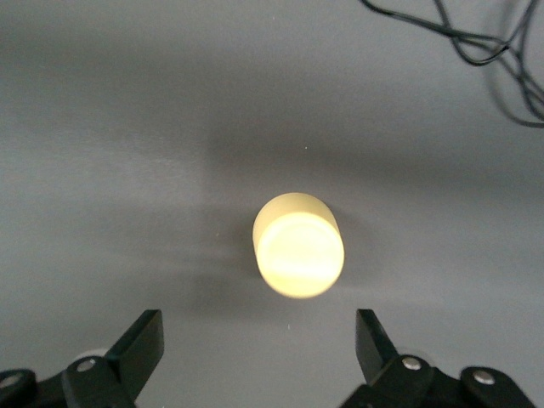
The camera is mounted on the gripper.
does the surface at (x=250, y=165) sit further than 0.54 m away from the lens
(yes/no) -> no
Who is nearer to the camera, the surface at (x=229, y=379) or the surface at (x=274, y=276)? -> the surface at (x=274, y=276)
Between the surface at (x=365, y=123) and the surface at (x=274, y=276), what's the distance? -> around 0.163 m
Give the depth of the surface at (x=211, y=150) relative to the camera. -> around 0.295 m
